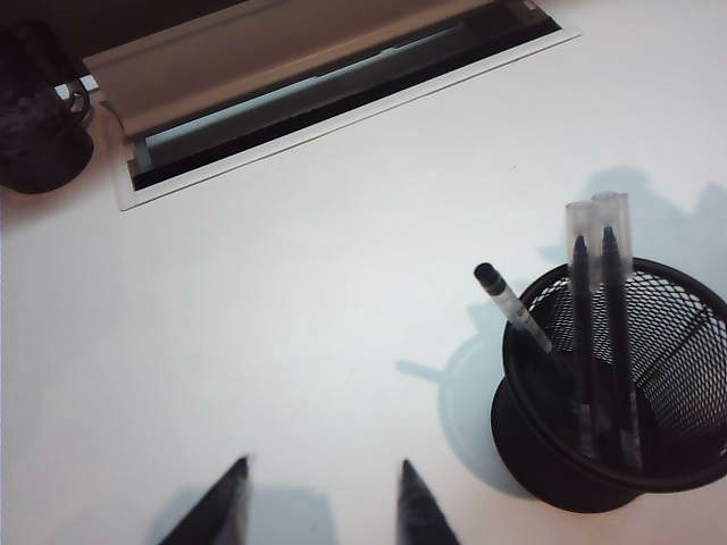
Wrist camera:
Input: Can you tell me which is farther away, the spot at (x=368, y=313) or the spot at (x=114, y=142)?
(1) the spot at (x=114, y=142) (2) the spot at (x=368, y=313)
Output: 1
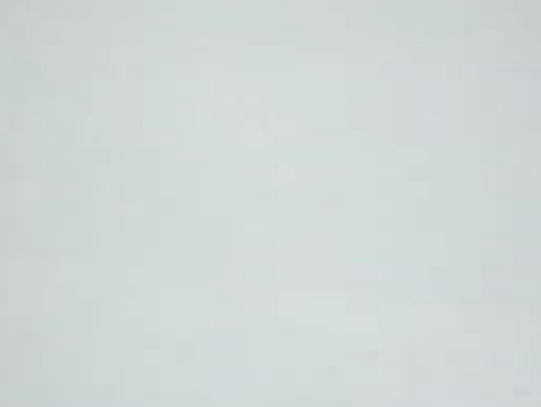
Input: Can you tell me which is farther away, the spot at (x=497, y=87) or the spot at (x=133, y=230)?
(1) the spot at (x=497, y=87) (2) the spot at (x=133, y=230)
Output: 1
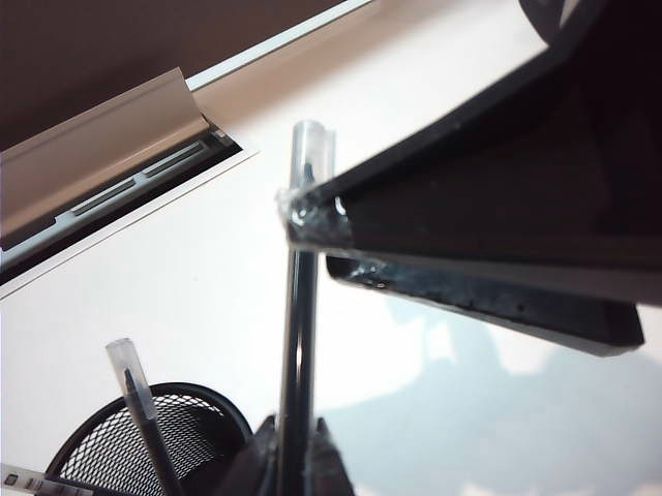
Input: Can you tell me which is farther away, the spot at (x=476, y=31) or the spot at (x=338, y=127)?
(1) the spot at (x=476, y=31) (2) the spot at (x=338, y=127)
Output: 1
